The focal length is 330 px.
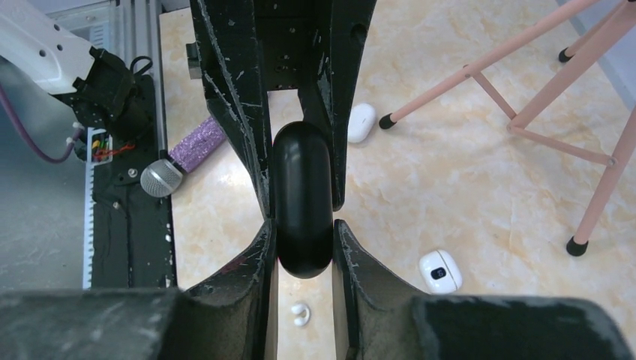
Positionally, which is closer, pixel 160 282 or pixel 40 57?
pixel 40 57

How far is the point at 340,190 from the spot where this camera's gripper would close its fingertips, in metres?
0.022

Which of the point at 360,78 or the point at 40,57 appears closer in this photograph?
the point at 40,57

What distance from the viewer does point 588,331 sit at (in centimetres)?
3.2

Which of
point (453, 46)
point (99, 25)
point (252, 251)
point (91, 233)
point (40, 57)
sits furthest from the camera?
point (99, 25)

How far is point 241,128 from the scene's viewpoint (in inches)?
5.91

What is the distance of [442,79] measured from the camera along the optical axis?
0.525m

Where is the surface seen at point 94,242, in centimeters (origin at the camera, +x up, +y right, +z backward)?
(-8.8, -32.5, -46.6)

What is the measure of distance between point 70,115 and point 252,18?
0.590 metres

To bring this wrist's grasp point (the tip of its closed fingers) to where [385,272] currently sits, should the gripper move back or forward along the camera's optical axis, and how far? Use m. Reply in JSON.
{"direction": "back", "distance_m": 0.060}

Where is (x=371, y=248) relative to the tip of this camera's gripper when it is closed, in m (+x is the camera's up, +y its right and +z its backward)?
(-0.070, 0.077, -0.293)

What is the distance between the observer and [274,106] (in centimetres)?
53.0

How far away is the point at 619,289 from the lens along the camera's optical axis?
40.4cm

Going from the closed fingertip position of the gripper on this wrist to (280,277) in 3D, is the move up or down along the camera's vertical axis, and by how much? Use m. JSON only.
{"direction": "down", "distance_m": 0.108}

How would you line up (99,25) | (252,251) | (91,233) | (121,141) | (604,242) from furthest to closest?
(99,25)
(121,141)
(91,233)
(604,242)
(252,251)

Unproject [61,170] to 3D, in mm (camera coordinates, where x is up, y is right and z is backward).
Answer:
(19, -413, -514)

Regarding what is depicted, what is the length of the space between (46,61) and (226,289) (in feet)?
1.392

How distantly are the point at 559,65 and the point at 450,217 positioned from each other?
0.324 metres

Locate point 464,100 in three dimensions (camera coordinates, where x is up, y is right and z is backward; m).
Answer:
(0.128, 0.231, -0.509)

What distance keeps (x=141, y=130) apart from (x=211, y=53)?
0.426 meters

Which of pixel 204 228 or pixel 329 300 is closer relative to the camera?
pixel 329 300

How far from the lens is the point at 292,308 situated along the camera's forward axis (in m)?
0.414

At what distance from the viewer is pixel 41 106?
1.834ft

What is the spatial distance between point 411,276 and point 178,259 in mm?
322

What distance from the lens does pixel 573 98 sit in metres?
0.497

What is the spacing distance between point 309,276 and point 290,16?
0.377 feet

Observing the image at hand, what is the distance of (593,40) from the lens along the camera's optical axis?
30.4 cm
